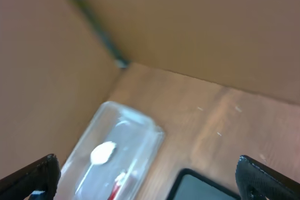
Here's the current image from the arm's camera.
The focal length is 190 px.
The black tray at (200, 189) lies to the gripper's right.
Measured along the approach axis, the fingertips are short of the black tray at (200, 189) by 25.3 cm.
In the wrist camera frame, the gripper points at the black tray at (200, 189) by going down.
